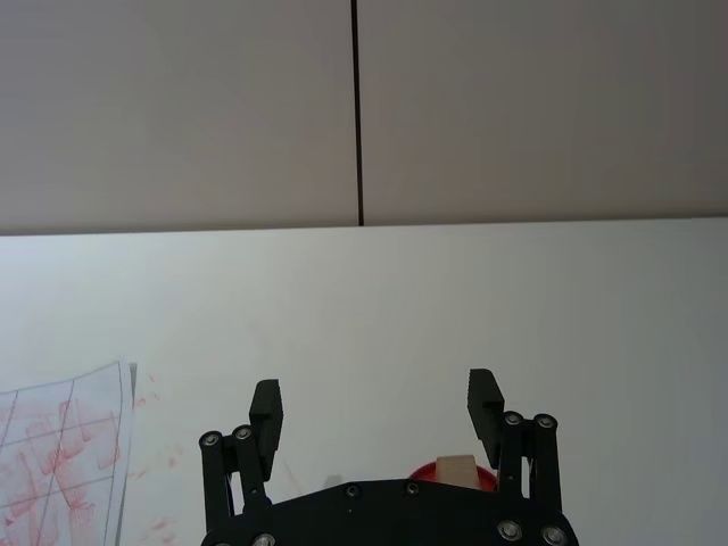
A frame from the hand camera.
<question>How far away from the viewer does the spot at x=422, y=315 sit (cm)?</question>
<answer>33.3 cm</answer>
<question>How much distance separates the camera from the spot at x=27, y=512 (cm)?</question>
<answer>23.8 cm</answer>
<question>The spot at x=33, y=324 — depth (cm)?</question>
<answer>32.8 cm</answer>
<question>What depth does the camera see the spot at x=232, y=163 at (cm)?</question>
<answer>37.1 cm</answer>
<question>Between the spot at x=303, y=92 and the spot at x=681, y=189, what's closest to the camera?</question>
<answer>The spot at x=303, y=92</answer>
